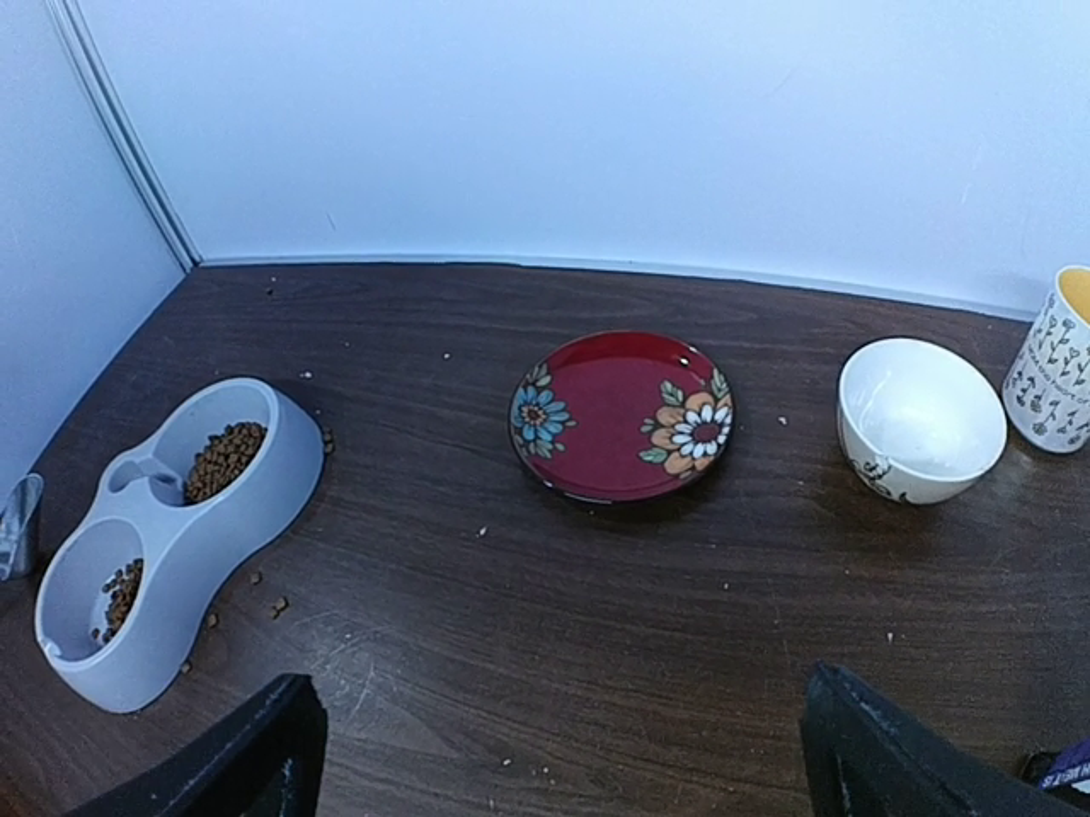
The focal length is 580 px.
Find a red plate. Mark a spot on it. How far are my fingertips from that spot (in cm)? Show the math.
Where the fingertips would meet: pixel (562, 714), depth ≈ 9.2 cm
Red plate: pixel (622, 416), depth ≈ 41.2 cm
Ahead = object depth − fingertip depth = 41.2 − 9.2 = 32.0 cm
Right of the fingertips ≈ 4.8 cm
Down from the fingertips ≈ -4.6 cm
Total distance = √(ahead² + right² + down²) = √(32.0² + 4.8² + (-4.6)²) = 32.7 cm
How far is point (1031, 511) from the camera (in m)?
0.308
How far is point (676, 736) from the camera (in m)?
0.270
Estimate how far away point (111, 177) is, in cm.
60.0
